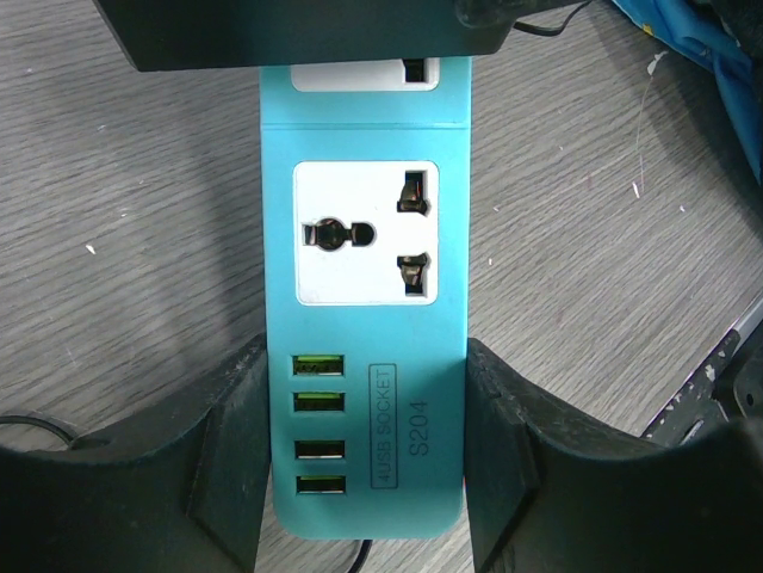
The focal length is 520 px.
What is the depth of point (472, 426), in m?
0.121
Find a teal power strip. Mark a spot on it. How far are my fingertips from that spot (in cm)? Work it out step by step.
Where the fingertips would meet: pixel (364, 352), depth ~ 14.9 cm
Teal power strip: pixel (364, 149), depth ~ 11.8 cm
Ahead = object depth - fingertip depth = 11.8 - 14.9 = -3.1 cm
Right of the fingertips ~ 0.0 cm
Down from the fingertips ~ -5.0 cm
Straight-line distance = sqrt(ahead**2 + right**2 + down**2) = sqrt((-3.1)**2 + 0.0**2 + (-5.0)**2) = 5.9 cm
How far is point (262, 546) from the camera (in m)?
0.151
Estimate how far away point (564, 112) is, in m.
0.249
